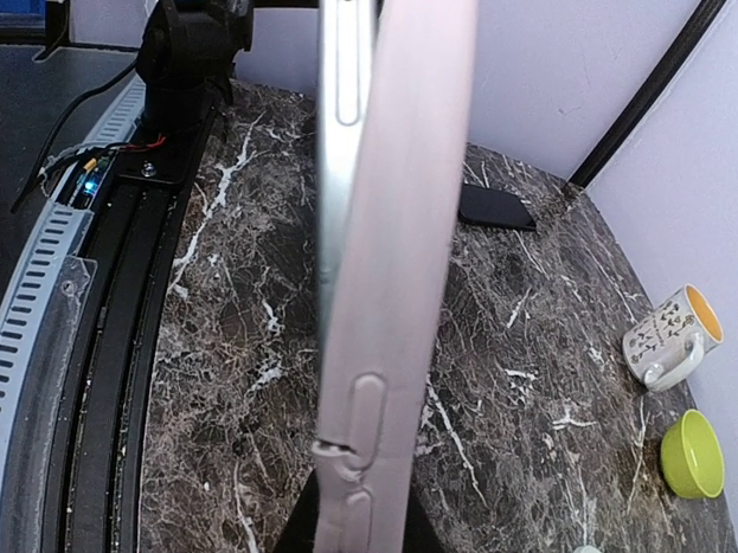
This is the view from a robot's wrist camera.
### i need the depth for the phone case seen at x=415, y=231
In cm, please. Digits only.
4.7

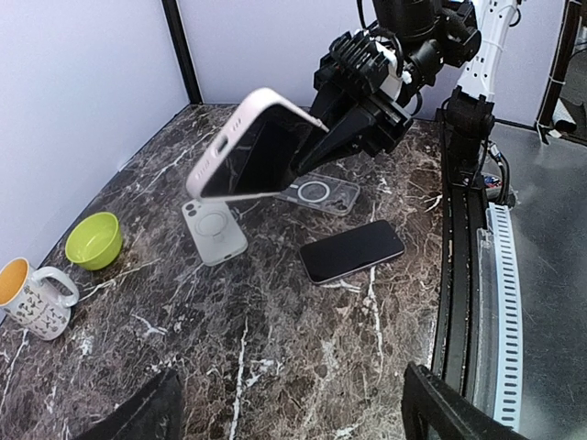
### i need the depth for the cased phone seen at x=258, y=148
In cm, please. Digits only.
17.6

